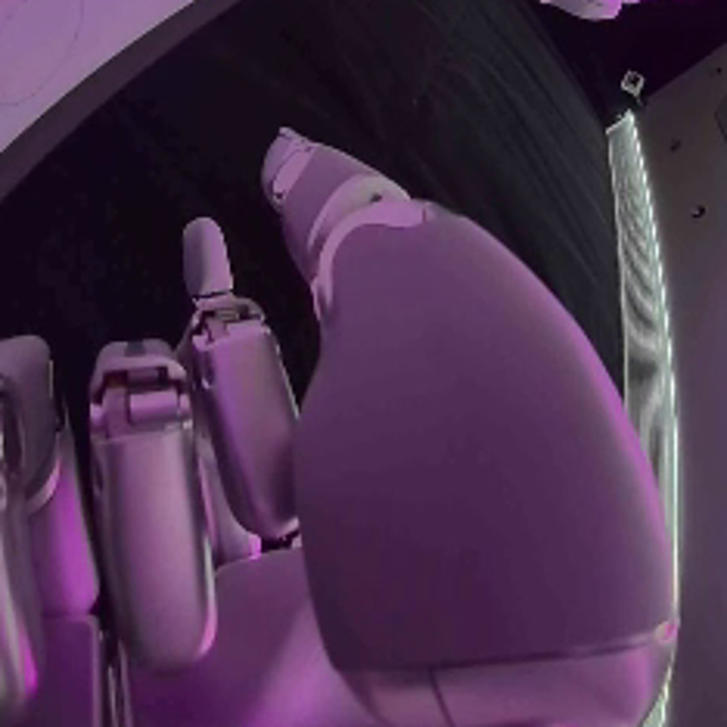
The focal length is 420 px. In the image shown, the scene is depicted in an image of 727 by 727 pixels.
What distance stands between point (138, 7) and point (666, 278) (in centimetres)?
213.1

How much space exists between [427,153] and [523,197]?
1.637ft

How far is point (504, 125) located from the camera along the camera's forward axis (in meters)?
1.331

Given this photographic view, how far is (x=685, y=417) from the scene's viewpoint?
1.323 metres

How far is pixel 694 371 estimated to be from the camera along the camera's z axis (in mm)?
1365

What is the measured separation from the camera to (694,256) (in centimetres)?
156.9

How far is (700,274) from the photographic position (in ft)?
4.933

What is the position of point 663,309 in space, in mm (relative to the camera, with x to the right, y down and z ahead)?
(1343, -157, 1604)

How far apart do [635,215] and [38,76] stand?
2520mm

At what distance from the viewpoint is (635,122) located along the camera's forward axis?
7.678 feet

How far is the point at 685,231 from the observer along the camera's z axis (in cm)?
166.7

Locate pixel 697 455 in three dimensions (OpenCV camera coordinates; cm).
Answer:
(118.5, 29.2, 122.5)

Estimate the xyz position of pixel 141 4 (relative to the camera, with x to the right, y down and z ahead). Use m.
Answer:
(-0.146, -0.187, 0.208)

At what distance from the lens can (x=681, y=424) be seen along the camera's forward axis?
1319 millimetres

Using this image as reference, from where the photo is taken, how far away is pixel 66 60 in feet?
0.582

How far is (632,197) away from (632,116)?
0.774 m
